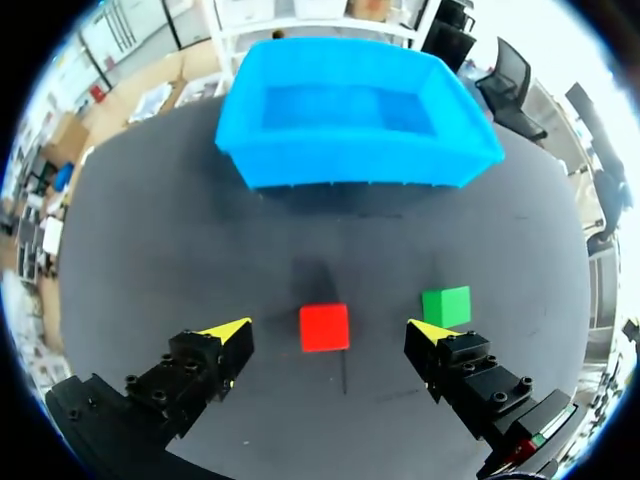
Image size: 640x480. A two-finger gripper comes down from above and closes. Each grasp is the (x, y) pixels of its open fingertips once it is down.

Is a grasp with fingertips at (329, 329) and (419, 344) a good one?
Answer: No

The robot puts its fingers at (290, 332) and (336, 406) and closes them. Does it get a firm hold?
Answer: No

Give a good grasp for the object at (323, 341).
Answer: [[286, 324], [356, 321]]

